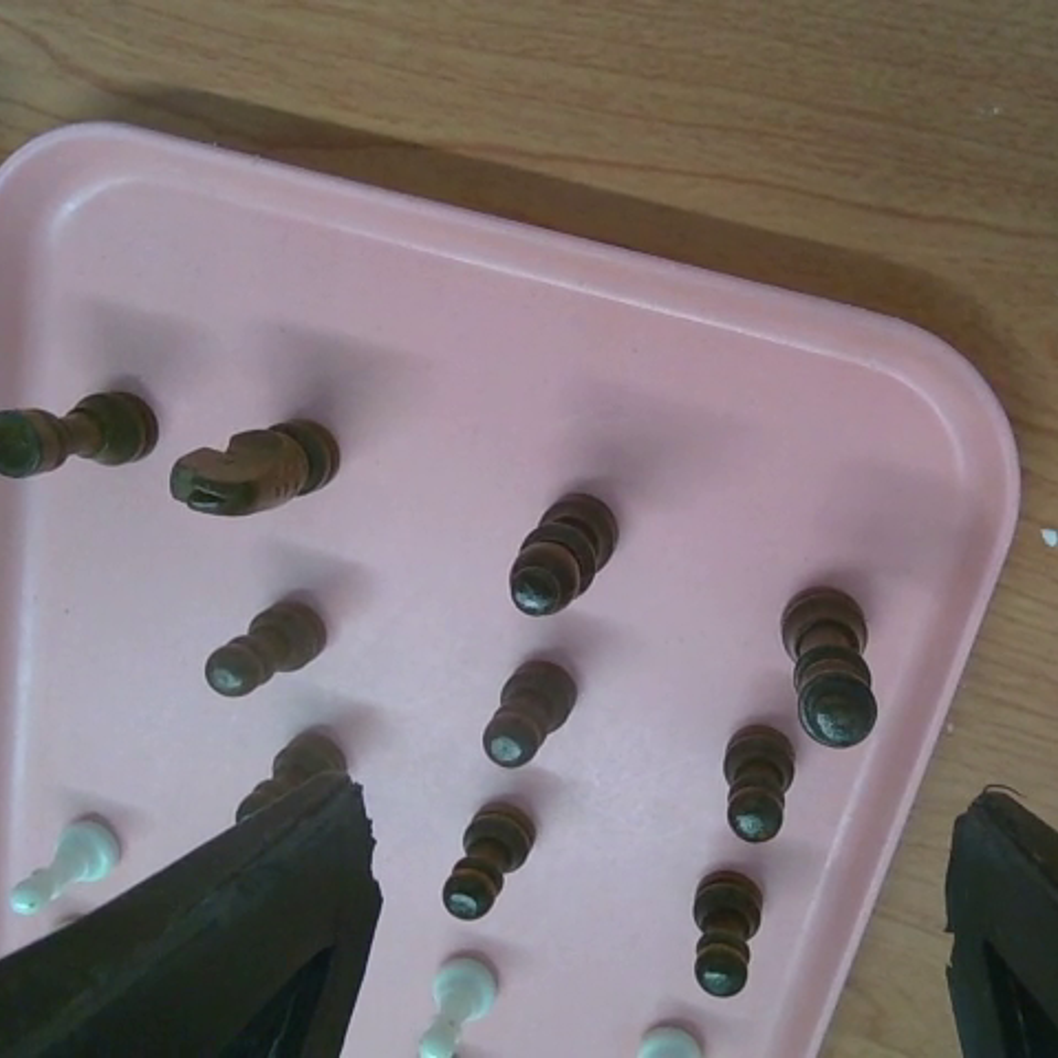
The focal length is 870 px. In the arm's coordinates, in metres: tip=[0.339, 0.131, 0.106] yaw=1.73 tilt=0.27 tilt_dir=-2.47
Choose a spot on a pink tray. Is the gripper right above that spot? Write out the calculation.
Pink tray: at (781, 441)
Spot straight below the gripper: (727, 593)
Gap right in the picture ≈ 0.009 m
Gap up in the picture ≈ 0.033 m
Picture right, in the arm's axes = (cos(yaw), sin(yaw)) = (cos(1.73), sin(1.73)) = (-0.159, 0.987)
Picture up, in the arm's axes = (-sin(yaw), cos(yaw)) = (-0.987, -0.159)
Move = gap right × picture right + gap up × picture up = 0.009 × (-0.159, 0.987) + 0.033 × (-0.987, -0.159) = (-0.034, 0.004) m
Goal = tip + move = (0.339, 0.131) + (-0.034, 0.004) = (0.305, 0.135) m
Length of the move = √((-0.034)² + 0.004²) = 0.034 m
Lined up (within 0.02 m)? 0.034 ≥ 0.02, so no
